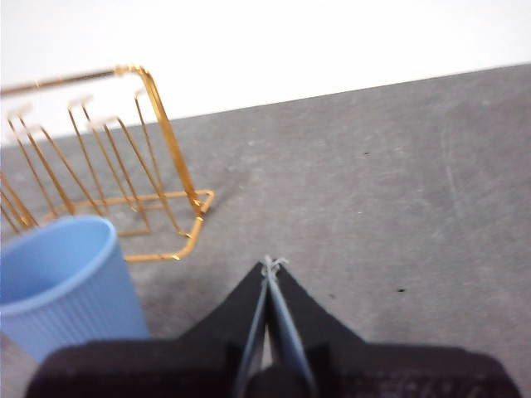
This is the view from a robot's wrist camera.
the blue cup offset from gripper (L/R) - 0.107 m to the left
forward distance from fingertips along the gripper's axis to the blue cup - 0.062 m
